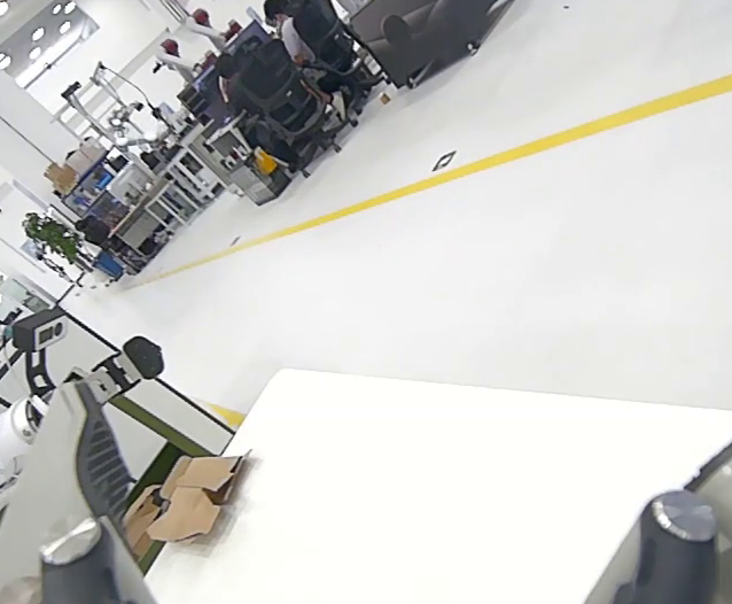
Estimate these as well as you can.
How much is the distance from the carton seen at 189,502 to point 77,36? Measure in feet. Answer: The 3D distance between the carton seen at 189,502 and point 77,36 comes to 25.7 ft.
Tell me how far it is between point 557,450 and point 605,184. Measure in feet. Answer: Straight-line distance, point 557,450 to point 605,184: 5.0 ft.
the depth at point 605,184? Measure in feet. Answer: Looking through the camera, point 605,184 is about 5.8 ft away.
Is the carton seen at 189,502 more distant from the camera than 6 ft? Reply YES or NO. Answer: NO.
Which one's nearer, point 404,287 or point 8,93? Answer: Of point 404,287 and point 8,93, the one in front from the camera's view is point 404,287.
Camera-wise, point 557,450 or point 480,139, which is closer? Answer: Of point 557,450 and point 480,139, the lower depth value goes to point 557,450.
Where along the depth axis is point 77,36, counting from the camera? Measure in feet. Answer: Looking through the camera, point 77,36 is about 22.7 ft away.
